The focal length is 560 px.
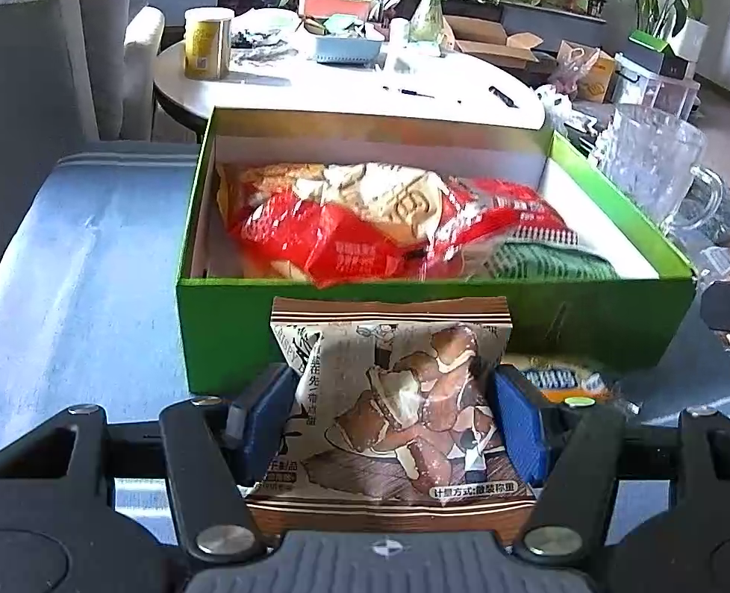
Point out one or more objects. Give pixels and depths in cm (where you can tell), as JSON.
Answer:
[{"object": "brown mushroom snack packet", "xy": [403, 412], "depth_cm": 13.2}, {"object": "green packet", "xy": [552, 259], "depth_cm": 28.8}, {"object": "glass mug", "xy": [649, 165]}, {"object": "green box", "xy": [224, 337], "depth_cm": 23.4}, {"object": "blue striped cloth", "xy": [75, 285], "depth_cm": 29.3}]

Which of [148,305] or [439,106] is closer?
[148,305]

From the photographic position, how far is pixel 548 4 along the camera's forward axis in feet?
7.602

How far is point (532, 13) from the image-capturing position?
2303 millimetres

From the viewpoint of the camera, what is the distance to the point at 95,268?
12.10 inches

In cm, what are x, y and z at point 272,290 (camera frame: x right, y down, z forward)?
(-3.7, -0.2, 22.1)

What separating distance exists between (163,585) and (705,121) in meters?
3.485

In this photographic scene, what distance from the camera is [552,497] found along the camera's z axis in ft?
0.236

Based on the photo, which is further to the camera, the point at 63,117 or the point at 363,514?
the point at 63,117

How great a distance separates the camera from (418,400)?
13.3 cm

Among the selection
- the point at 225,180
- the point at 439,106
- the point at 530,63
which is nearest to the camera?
the point at 225,180

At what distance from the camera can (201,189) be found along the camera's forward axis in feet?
0.964

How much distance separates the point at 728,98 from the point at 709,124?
3.605 feet

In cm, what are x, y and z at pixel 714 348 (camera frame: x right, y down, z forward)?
(23.0, 3.9, 31.8)

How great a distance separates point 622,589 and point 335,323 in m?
0.096

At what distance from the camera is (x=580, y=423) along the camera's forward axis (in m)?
0.095

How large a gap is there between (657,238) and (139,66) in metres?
0.720

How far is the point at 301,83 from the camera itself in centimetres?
87.8
